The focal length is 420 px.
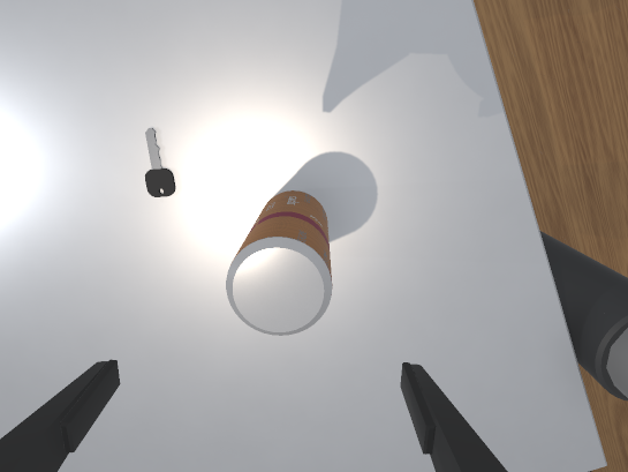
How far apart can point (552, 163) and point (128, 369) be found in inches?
41.01

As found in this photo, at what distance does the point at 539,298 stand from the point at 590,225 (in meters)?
0.90

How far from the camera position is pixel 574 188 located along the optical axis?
105.5 centimetres

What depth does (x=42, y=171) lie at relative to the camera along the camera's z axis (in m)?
0.33

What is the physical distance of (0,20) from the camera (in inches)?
11.73

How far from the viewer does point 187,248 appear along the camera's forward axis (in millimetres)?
343

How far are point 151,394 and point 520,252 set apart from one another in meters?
0.34

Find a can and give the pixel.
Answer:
[282, 267]

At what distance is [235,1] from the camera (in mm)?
293

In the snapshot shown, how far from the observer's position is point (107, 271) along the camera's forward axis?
0.35 metres

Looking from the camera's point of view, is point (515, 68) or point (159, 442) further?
point (515, 68)

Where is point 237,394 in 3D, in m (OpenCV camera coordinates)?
(-0.069, 0.142, 0.381)

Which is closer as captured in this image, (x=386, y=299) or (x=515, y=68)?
(x=386, y=299)

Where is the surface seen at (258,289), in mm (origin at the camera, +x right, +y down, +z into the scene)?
(-27, 26, 207)

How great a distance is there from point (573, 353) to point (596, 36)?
908 mm

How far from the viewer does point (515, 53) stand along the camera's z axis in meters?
0.97

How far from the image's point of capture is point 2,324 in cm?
36.5

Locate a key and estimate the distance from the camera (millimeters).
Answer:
(157,173), 324 millimeters

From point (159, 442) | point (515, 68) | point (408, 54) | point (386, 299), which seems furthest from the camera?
point (515, 68)
